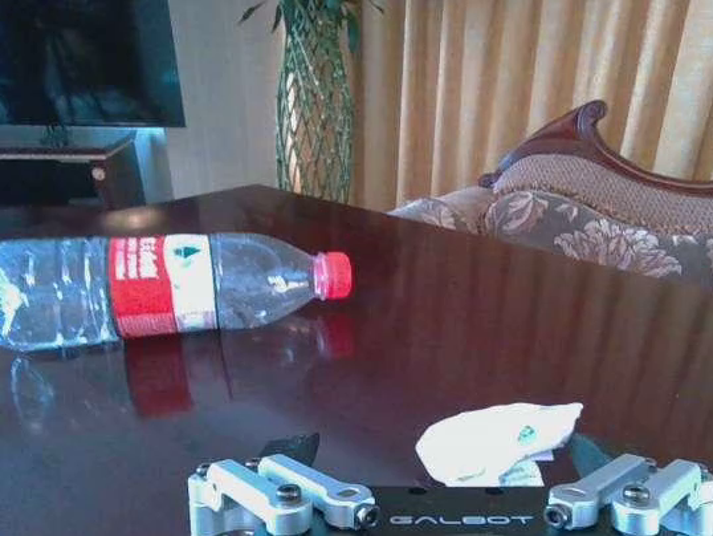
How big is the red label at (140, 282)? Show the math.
Real size: about 5.9 cm
Edges: (134, 237), (147, 334)
Size in pixels = sqrt((147 - 134)^2 + (334 - 237)^2) = 98 px
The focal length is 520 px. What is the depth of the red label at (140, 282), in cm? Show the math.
Distance = focal length * real size / size in pixels = 520 * 5.9 / 98 = 31.3 cm
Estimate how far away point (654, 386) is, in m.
0.302
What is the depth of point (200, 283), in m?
0.310
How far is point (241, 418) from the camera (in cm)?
26.5
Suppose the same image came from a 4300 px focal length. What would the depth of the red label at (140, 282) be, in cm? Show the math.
Distance = focal length * real size / size in pixels = 4300 * 5.9 / 98 = 258.9 cm
